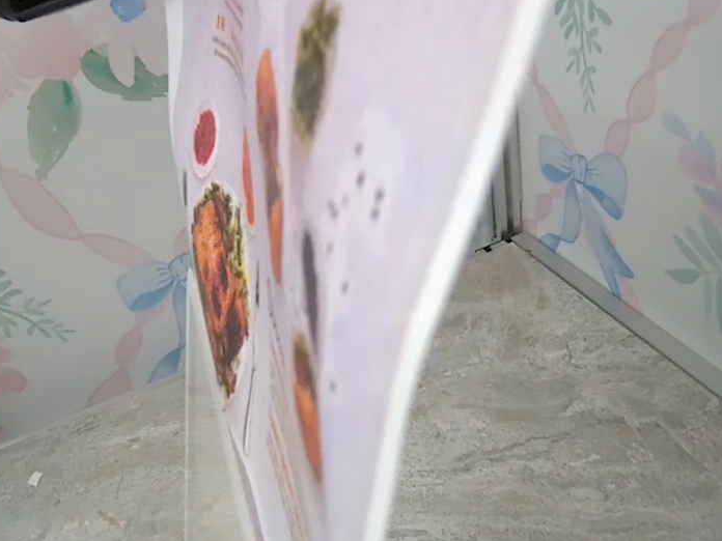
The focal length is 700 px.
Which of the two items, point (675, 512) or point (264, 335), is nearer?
point (264, 335)

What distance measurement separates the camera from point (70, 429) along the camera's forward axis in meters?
0.681

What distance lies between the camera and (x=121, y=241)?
0.713m

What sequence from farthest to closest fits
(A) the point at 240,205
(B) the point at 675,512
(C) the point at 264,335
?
(B) the point at 675,512 > (A) the point at 240,205 > (C) the point at 264,335

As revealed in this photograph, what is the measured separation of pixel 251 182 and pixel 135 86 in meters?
0.554

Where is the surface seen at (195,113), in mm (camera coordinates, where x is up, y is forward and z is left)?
(45, 219, 52)

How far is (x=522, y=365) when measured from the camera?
64.6 centimetres

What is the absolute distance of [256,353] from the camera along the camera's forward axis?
15.1 cm

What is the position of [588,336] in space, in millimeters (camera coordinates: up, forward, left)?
(-60, 663, -216)

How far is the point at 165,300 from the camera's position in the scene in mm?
756

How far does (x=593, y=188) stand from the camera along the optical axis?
0.708 metres

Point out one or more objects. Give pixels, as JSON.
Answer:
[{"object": "sheet", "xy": [376, 52]}]

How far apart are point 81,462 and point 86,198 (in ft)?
0.774

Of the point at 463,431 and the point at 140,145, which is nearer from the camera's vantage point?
the point at 463,431

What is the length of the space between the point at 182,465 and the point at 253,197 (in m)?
0.511

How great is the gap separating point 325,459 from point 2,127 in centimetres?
63.5

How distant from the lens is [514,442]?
0.573 metres

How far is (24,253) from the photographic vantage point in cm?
68.3
